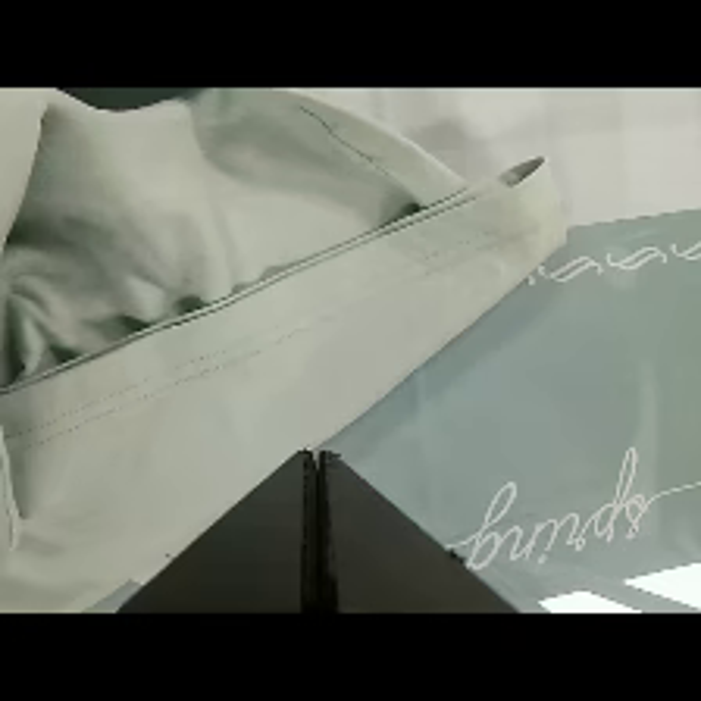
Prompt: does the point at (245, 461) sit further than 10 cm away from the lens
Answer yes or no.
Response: yes

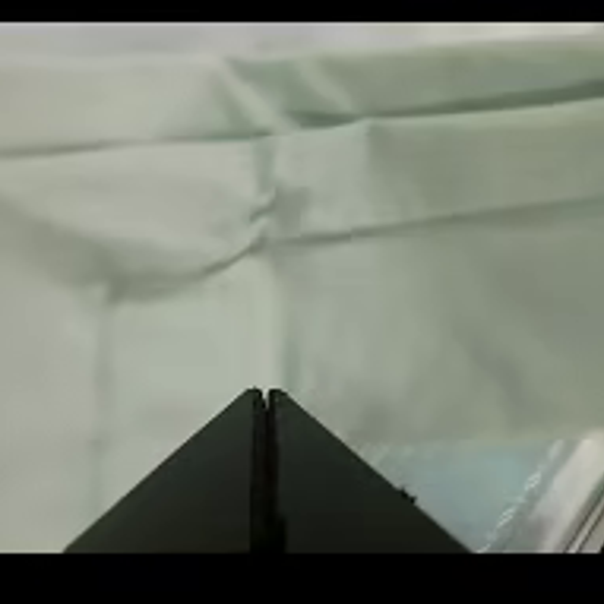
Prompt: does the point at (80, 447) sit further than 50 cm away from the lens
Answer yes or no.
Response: no

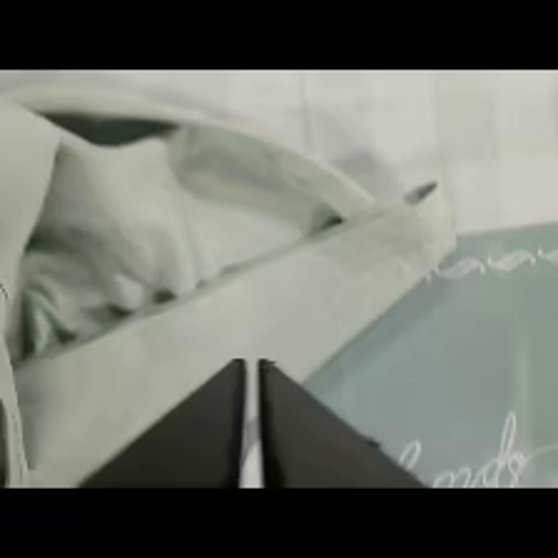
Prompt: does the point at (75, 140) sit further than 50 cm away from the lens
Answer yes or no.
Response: no

